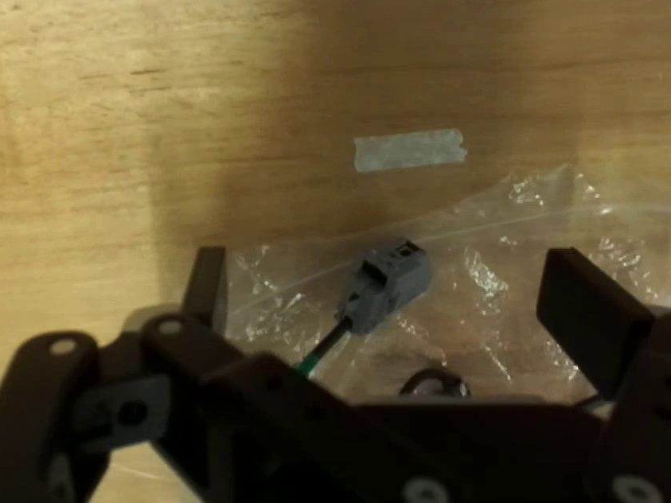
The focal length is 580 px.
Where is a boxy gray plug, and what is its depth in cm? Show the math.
Location: (393, 274)
Edge pixels: (335, 315), (424, 251)
Apparent size = √((424 − 335)² + (315 − 251)²) = 110 px
Actual size ≈ 4.1 cm
Distance = focal length × actual size / apparent size = 580 × 4.1 / 110 = 21.6 cm
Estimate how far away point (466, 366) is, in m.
0.24
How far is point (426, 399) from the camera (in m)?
0.10
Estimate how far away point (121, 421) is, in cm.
11.3
